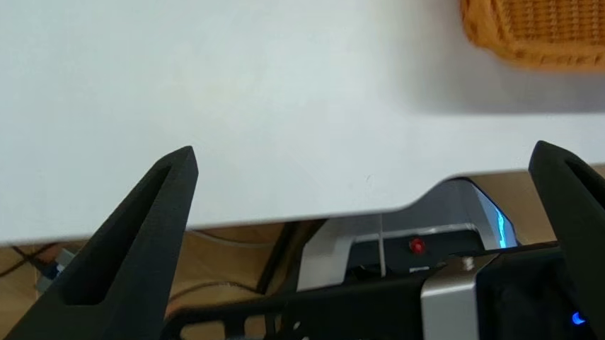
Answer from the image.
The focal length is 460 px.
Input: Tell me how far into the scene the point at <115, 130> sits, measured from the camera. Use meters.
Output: about 0.353 m
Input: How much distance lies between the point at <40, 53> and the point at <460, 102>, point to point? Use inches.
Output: about 13.1 in
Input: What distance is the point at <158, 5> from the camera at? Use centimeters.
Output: about 35.9 cm
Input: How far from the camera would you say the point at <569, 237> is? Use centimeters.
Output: about 10.2 cm
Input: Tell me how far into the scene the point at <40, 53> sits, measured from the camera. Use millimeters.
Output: about 347 mm
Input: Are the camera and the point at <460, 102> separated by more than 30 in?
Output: nope
